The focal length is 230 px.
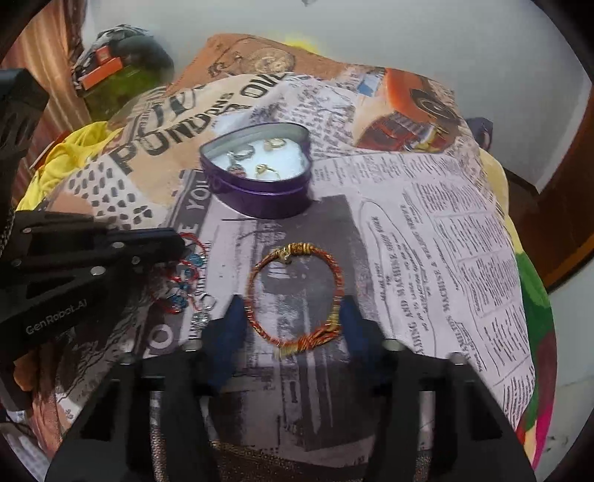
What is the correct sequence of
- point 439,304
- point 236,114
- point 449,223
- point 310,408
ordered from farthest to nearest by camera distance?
point 236,114, point 449,223, point 439,304, point 310,408

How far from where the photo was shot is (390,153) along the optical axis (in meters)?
0.217

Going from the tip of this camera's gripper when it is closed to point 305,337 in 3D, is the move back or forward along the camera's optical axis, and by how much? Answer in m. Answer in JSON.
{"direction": "back", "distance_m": 0.019}

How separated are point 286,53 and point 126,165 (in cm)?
50.0

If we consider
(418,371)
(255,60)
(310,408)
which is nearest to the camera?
(418,371)

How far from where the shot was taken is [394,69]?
0.498 m

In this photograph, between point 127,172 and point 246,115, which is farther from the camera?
point 246,115

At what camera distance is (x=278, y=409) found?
3.37 inches

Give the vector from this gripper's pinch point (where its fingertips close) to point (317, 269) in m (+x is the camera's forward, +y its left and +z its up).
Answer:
(0.006, -0.015, 0.022)

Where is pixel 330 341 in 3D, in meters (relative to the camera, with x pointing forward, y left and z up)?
(0.108, -0.021, -0.049)

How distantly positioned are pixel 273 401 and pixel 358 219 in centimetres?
13.1

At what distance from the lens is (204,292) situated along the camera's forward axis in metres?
0.128

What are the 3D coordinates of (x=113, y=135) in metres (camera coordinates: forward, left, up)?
(0.405, 0.451, 0.281)

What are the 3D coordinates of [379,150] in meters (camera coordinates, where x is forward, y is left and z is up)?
(0.229, -0.101, 0.107)

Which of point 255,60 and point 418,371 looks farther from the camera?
point 255,60

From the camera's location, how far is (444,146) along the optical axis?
24.5 cm

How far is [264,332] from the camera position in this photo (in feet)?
0.369

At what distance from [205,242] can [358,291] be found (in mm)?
106

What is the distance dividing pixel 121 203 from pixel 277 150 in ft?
0.482

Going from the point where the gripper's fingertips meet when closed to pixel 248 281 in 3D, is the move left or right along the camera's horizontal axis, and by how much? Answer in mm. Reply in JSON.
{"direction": "left", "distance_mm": 25}

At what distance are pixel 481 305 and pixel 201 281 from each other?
187 mm

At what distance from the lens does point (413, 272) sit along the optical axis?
131 millimetres

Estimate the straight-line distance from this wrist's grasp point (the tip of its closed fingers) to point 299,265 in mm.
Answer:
26

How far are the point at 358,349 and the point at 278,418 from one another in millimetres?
49

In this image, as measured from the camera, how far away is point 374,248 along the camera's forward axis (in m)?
0.145

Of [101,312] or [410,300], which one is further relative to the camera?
[410,300]

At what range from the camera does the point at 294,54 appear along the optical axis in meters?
0.457
